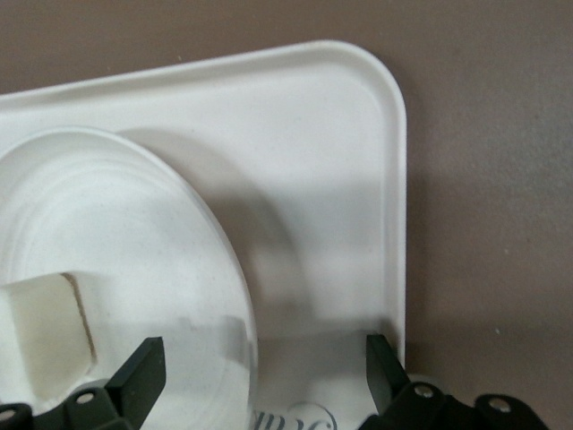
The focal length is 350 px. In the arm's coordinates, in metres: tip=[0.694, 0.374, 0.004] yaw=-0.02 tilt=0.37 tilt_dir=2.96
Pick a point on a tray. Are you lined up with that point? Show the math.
Tray: pixel (287, 136)
Where the gripper would land: (265, 342)
Offset right in the image ≈ 0.014 m
Offset up in the image ≈ 0.094 m
Image right, in the arm's axes = (cos(yaw), sin(yaw)) = (cos(-0.02), sin(-0.02)) = (1.000, -0.020)
Image up, in the arm's axes = (-sin(yaw), cos(yaw)) = (0.020, 1.000)
Move = offset right × image right + offset up × image up = 0.014 × (1.000, -0.020) + 0.094 × (0.020, 1.000) = (0.016, 0.094) m
New position = tip + move = (0.694, 0.374) + (0.016, 0.094) = (0.710, 0.468) m
Length of the move = √(0.016² + 0.094²) = 0.095 m
Lined up (within 0.02 m)? 0.095 ≥ 0.02, so no
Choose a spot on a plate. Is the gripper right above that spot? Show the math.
Plate: pixel (94, 210)
Where the gripper would land: (265, 342)
Offset right in the image ≈ -0.100 m
Offset up in the image ≈ 0.063 m
Image right, in the arm's axes = (cos(yaw), sin(yaw)) = (cos(-0.02), sin(-0.02)) = (1.000, -0.020)
Image up, in the arm's axes = (-sin(yaw), cos(yaw)) = (0.020, 1.000)
Move = offset right × image right + offset up × image up = -0.100 × (1.000, -0.020) + 0.063 × (0.020, 1.000) = (-0.099, 0.065) m
New position = tip + move = (0.694, 0.374) + (-0.099, 0.065) = (0.595, 0.439) m
Length of the move = √((-0.099)² + 0.065²) = 0.118 m
Lined up (within 0.02 m)? 0.118 ≥ 0.02, so no
